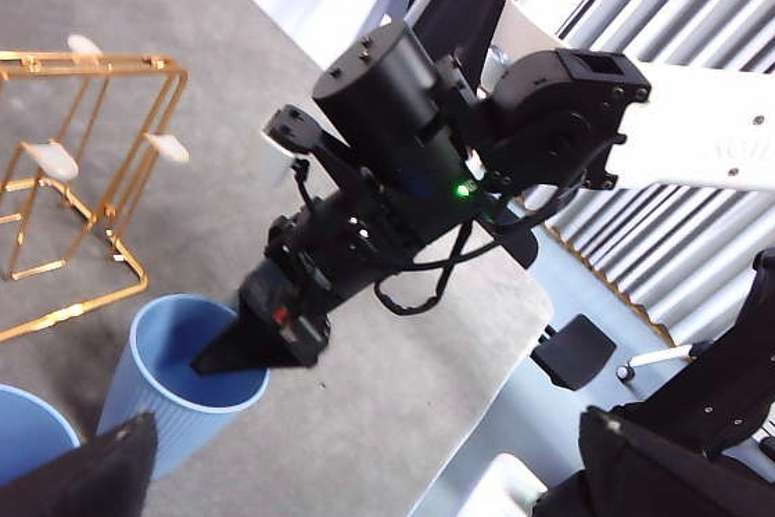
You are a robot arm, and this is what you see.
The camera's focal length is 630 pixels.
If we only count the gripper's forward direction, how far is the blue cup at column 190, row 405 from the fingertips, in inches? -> 7.1 in
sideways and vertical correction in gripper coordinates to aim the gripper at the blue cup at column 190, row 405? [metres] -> left 0.095 m; down 0.096 m
